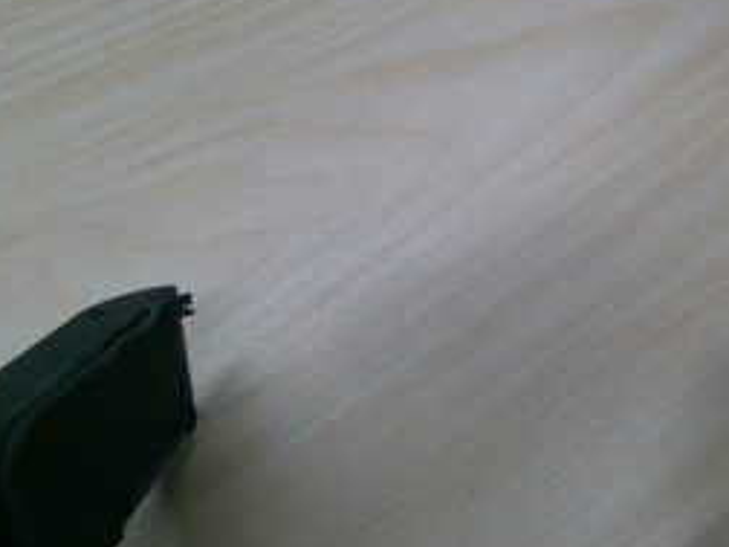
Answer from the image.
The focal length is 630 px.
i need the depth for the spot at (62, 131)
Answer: 13.0 centimeters.
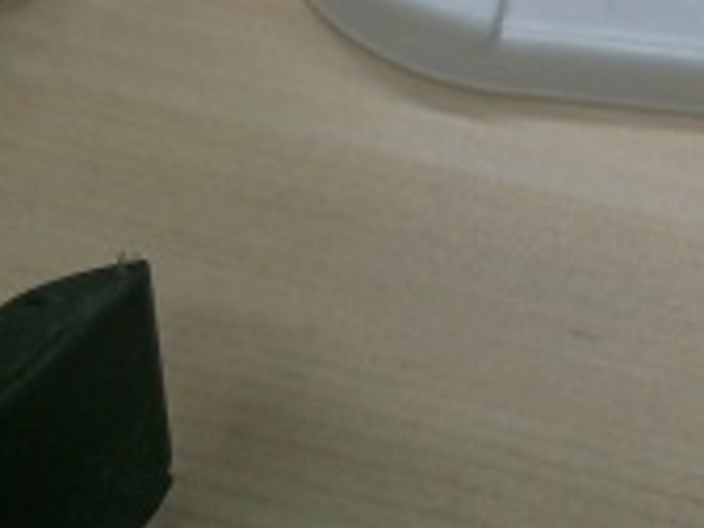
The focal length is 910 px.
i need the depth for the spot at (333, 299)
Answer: 11.4 centimeters.
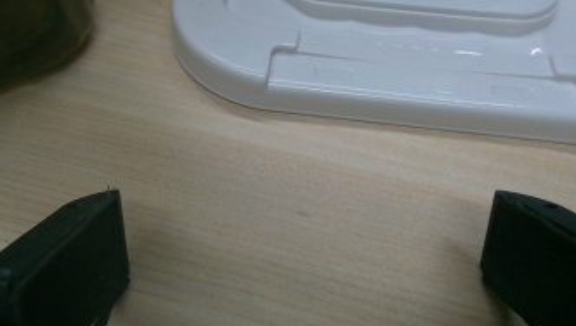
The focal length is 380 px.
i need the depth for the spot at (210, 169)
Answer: 11.1 centimeters.
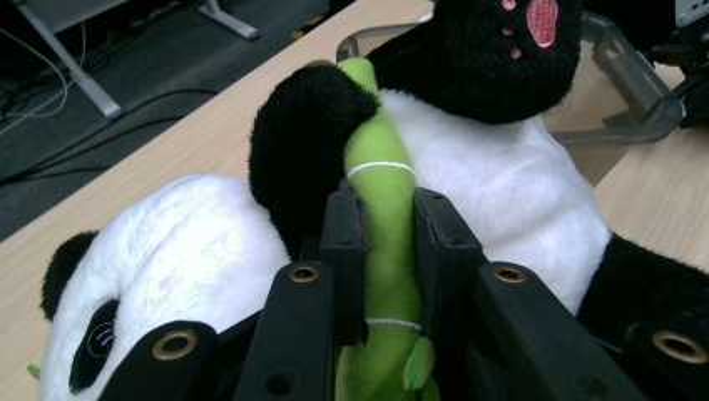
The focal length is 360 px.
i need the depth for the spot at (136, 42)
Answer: 193.4 centimeters.
